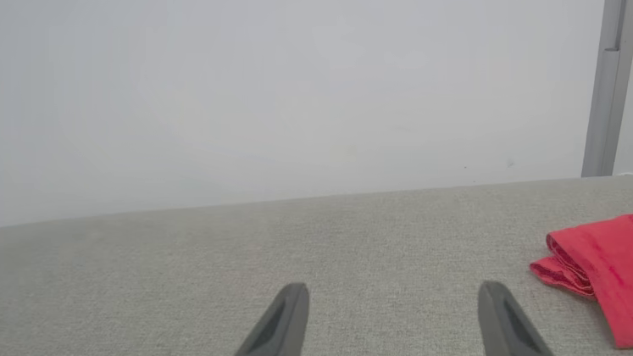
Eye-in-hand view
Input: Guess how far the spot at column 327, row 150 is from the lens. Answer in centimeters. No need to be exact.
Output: 65
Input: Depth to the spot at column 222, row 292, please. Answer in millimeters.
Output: 329
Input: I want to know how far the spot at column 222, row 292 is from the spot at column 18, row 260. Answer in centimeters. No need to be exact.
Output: 30
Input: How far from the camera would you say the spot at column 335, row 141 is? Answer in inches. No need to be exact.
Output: 25
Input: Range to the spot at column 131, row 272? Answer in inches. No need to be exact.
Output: 16
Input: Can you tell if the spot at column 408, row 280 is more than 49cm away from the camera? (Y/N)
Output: N
